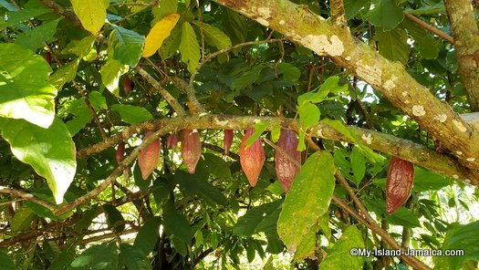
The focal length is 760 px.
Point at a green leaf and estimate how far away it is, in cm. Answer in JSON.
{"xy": [307, 199], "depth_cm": 182.3}
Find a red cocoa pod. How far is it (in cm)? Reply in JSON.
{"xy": [286, 161], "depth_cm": 210.3}
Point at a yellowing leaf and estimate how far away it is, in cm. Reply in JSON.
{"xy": [159, 34], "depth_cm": 224.2}
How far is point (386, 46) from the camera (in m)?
2.79
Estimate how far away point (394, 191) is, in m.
2.13
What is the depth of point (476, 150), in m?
1.86
